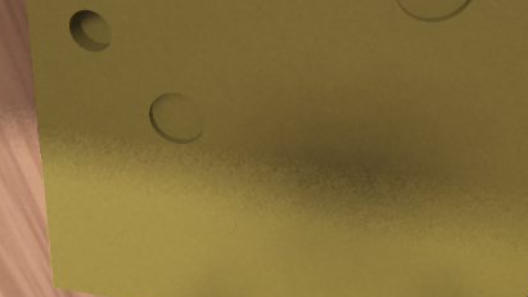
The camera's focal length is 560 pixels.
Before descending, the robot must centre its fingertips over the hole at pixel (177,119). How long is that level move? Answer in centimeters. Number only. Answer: 5
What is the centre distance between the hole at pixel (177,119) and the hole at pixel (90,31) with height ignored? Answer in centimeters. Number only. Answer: 4
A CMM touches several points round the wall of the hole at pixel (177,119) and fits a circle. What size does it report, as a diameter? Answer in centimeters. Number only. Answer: 2
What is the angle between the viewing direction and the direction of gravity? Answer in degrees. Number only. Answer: 30
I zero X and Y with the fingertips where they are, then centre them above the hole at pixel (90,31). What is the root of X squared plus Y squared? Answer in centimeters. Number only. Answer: 8
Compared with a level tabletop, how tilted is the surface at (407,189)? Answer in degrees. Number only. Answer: 0
